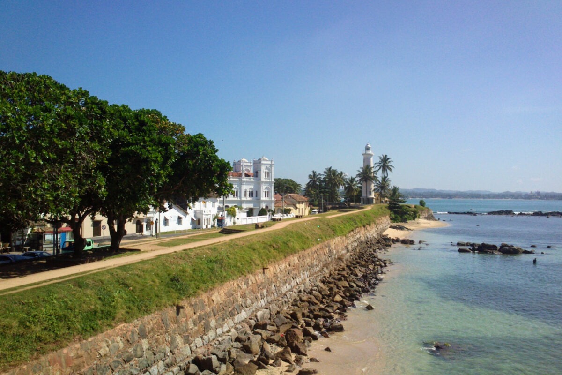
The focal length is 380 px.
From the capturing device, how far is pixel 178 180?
2439 cm

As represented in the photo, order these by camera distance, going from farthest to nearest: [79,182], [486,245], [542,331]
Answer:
[486,245] → [542,331] → [79,182]

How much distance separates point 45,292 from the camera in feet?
42.3

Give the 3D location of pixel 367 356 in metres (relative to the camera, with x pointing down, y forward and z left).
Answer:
(7.75, 17.42, -4.00)

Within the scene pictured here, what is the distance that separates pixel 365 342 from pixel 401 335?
2411 mm

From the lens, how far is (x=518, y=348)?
18406 millimetres

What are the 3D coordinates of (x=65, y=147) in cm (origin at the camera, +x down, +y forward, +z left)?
(-166, 1590, 906)

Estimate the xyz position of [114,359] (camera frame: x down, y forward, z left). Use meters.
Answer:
(5.66, 12.48, 5.48)

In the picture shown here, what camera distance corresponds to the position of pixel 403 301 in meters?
26.2

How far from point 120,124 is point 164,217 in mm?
28028

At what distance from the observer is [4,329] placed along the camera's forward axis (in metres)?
10.6

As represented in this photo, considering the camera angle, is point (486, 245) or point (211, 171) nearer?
point (211, 171)

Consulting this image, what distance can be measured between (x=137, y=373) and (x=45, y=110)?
10986 mm

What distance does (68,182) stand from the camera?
15992 millimetres

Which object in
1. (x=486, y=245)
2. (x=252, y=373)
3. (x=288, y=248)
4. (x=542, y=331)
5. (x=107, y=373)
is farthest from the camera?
(x=486, y=245)

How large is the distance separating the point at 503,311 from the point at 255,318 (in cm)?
1608

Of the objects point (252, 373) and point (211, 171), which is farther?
point (211, 171)

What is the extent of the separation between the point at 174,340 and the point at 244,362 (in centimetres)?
293

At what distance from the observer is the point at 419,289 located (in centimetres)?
2948

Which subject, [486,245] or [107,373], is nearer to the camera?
[107,373]

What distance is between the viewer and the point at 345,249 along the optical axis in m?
43.6

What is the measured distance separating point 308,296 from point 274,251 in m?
3.95

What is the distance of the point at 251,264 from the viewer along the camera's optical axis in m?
23.0
